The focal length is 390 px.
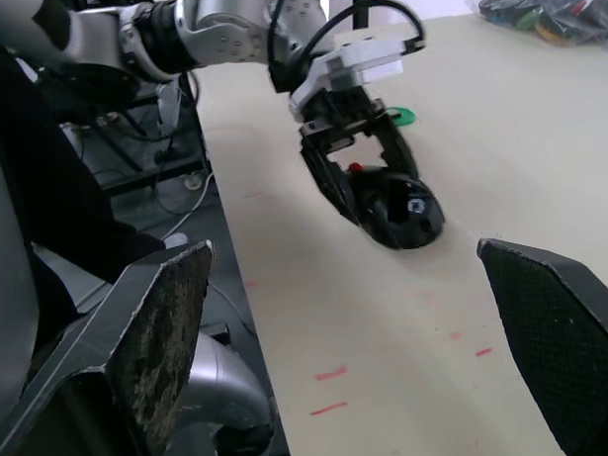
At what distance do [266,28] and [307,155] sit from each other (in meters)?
0.106

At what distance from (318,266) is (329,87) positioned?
13.7 cm

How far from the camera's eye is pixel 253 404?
51.2 cm

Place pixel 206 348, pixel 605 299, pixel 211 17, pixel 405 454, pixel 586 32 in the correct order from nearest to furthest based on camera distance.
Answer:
1. pixel 605 299
2. pixel 405 454
3. pixel 211 17
4. pixel 206 348
5. pixel 586 32

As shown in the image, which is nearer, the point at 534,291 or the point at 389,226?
the point at 534,291

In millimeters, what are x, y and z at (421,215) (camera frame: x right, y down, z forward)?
(92, -10, 300)

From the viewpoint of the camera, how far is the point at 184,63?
344 mm

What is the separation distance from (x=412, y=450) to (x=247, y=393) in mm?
341

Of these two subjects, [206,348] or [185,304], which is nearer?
[185,304]

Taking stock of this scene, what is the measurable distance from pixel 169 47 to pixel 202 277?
0.305 m

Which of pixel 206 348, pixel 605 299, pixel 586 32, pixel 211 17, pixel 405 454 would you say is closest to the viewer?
pixel 605 299

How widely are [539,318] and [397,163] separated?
26.5cm

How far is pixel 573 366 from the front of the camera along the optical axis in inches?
2.60

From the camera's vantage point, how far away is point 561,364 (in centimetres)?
6.9

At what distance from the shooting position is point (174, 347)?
2.97 inches

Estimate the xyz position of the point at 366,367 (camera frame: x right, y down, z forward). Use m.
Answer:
(0.039, 0.088, 0.242)

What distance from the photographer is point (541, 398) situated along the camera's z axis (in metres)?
0.076

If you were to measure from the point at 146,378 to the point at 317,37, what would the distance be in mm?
277

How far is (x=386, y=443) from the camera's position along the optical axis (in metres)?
0.207

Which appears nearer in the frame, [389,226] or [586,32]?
[389,226]

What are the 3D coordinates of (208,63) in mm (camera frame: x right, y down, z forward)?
(-85, -146, 340)

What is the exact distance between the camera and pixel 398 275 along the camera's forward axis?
0.295 meters

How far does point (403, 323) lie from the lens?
26.3 cm
